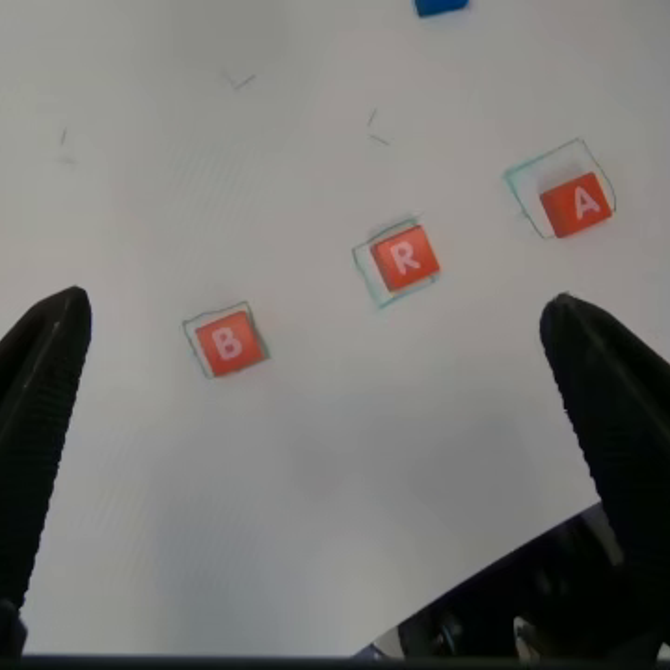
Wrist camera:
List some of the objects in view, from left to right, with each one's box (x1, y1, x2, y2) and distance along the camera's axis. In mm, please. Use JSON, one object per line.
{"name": "orange letter block", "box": [195, 311, 264, 378], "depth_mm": 339}
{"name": "orange letter block", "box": [372, 225, 439, 292], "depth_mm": 346}
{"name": "orange letter block", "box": [542, 173, 612, 238], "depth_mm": 354}

